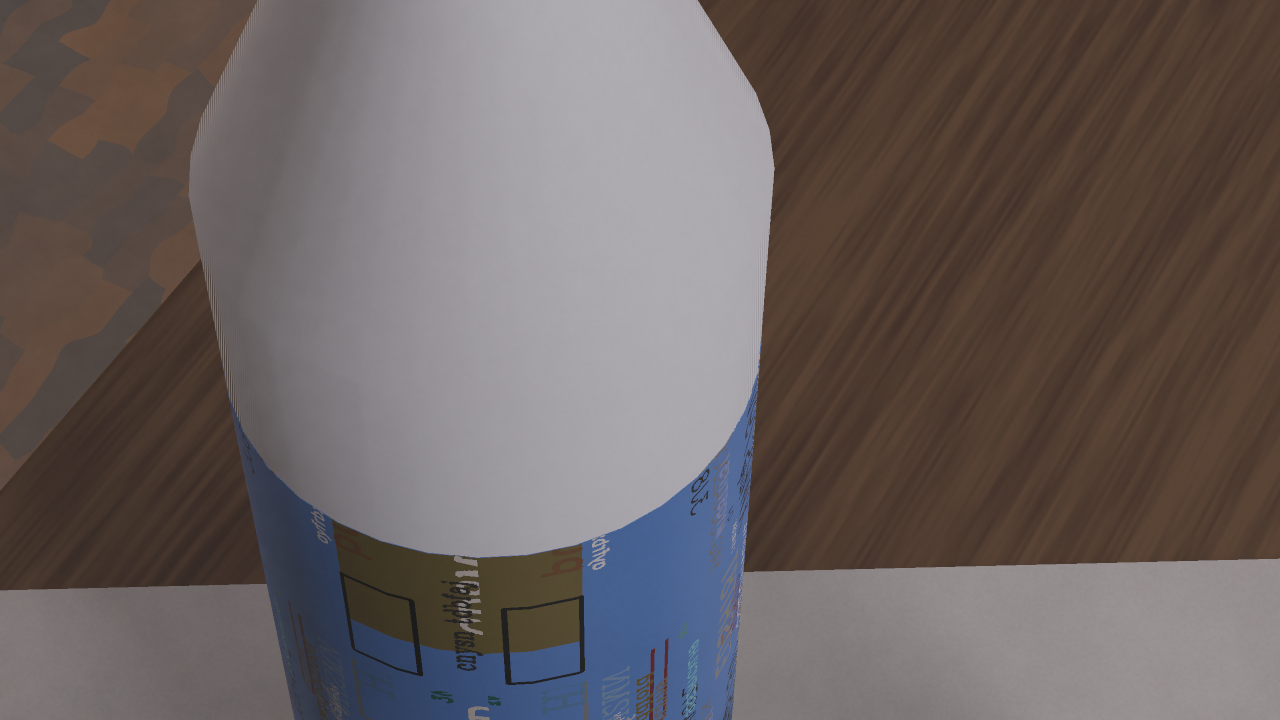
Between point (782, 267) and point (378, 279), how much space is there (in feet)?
0.867

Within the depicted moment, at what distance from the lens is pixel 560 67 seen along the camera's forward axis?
0.975ft

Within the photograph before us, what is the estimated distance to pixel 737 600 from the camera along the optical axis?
0.409m

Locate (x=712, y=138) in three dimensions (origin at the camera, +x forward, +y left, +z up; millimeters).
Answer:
(320, -9, 27)

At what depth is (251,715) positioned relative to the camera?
19.68 inches

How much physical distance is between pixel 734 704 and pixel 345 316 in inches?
8.21

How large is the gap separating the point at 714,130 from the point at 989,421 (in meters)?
0.235

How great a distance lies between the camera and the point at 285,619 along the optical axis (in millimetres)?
394

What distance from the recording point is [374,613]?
36.4 cm

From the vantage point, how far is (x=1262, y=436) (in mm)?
541

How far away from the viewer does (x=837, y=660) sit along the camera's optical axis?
50.8 cm

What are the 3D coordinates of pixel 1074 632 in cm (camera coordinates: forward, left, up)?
(51.2, -8.6, -5.4)

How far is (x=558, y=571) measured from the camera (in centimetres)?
35.1

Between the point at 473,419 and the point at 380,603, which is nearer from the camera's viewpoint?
the point at 473,419

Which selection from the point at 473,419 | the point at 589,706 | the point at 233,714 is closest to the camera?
the point at 473,419

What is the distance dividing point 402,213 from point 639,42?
34 mm

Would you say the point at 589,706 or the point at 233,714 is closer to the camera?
the point at 589,706

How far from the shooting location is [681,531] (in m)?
0.361

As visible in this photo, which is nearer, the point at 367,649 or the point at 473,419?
the point at 473,419

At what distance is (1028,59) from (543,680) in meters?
0.277

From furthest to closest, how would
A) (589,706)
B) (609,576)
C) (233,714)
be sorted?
1. (233,714)
2. (589,706)
3. (609,576)

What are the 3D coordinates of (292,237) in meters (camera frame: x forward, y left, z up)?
(0.313, 0.042, 0.015)

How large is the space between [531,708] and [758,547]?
5.92 inches
